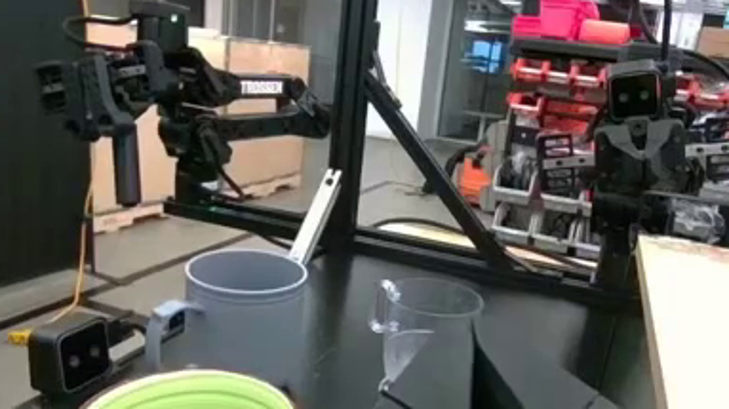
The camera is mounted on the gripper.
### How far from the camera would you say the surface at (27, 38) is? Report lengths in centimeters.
Looks like 233.0 cm.

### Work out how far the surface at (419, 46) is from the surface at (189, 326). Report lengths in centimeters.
Roughly 407.8 cm.

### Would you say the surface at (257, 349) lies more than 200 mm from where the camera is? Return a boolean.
true

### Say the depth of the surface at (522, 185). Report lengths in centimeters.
The surface at (522, 185) sits about 208.0 cm away.

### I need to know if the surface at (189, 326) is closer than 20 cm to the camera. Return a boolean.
false

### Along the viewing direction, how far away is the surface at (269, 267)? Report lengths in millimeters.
Somewhere near 490 mm.

